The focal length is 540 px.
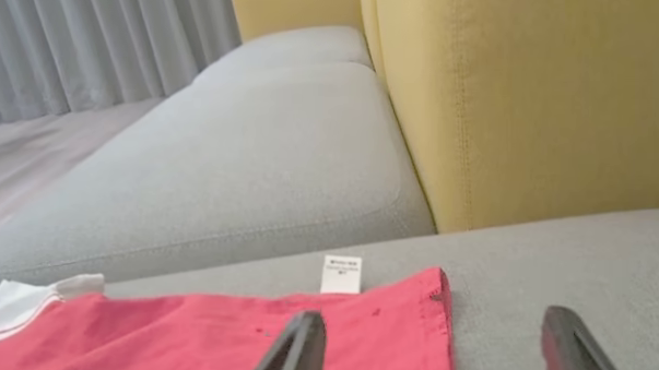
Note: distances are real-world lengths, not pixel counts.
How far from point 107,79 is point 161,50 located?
0.400 meters

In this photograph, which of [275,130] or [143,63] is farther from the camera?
[143,63]

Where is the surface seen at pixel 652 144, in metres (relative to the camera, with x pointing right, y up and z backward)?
(0.323, 0.045, -0.510)

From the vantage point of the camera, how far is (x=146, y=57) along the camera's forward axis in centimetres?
380.6

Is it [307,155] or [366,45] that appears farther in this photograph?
[366,45]

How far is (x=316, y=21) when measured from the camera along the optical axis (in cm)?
279.5

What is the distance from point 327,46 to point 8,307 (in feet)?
5.687

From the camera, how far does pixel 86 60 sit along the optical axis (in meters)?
3.800

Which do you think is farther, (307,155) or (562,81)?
(307,155)

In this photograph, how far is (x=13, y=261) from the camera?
0.656m

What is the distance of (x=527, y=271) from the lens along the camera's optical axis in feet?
1.155

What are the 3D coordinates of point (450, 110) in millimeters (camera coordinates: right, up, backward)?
(122, 75, -550)

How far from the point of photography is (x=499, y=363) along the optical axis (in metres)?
0.262

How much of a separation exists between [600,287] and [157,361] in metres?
0.268

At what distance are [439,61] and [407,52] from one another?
0.726ft

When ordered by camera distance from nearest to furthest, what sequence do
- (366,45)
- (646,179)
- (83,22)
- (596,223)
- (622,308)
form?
(622,308), (596,223), (646,179), (366,45), (83,22)

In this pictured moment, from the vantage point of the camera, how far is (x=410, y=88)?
2.431 ft

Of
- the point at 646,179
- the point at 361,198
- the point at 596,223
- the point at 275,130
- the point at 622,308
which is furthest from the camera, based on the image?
the point at 275,130

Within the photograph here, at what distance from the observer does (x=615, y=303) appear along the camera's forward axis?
296 mm

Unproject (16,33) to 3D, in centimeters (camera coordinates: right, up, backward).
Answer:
(-186.4, 89.0, -380.2)

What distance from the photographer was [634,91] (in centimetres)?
49.4

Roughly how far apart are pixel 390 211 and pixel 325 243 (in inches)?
3.42

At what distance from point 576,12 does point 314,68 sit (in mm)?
1062
